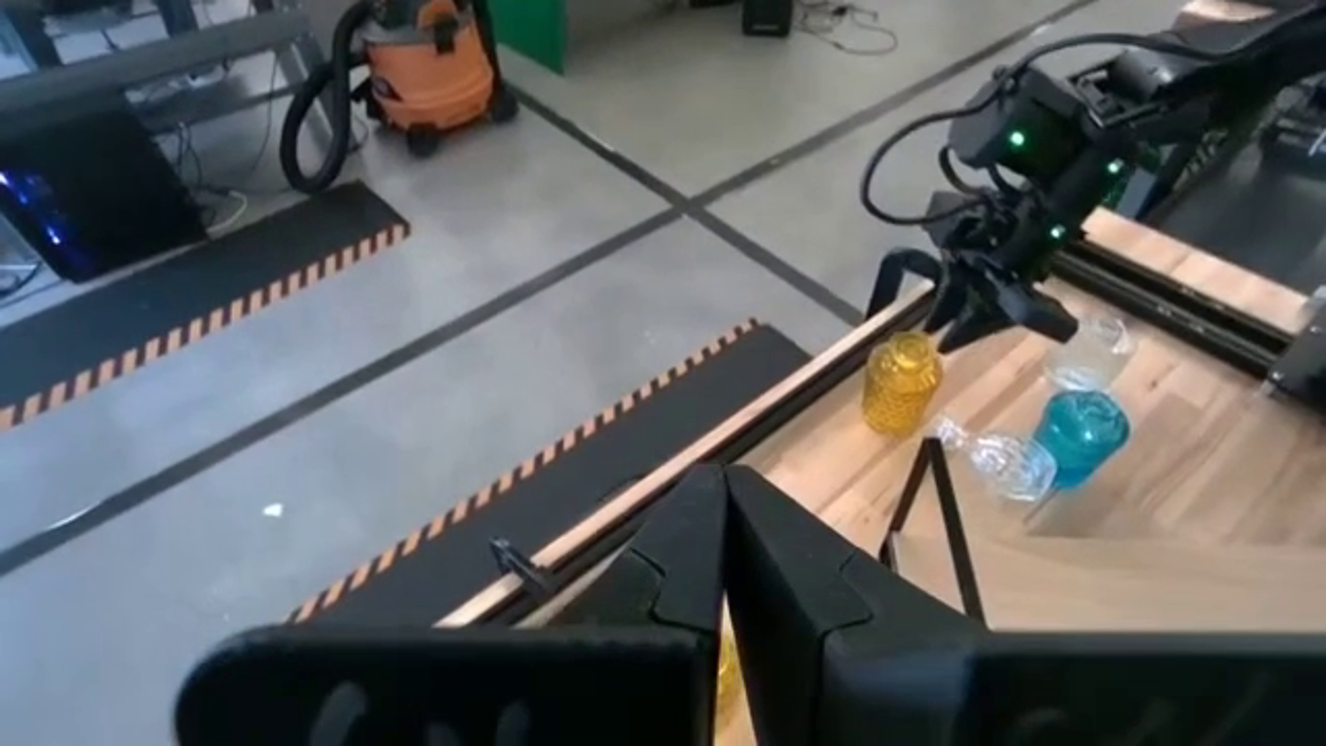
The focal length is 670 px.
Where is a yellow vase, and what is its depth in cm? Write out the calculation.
Position in the image: (904, 371)
Endpoints: (898, 435), (907, 331)
Span in the image = √((907 - 898)² + (435 - 331)²) = 104 px
Actual span ≈ 10.9 cm
Distance from the camera = focal length × actual span / span in the image = 670 × 10.9 / 104 = 70.2 cm
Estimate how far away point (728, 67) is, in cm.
325.5
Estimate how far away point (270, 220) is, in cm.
250.5
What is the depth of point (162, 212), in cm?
235.7
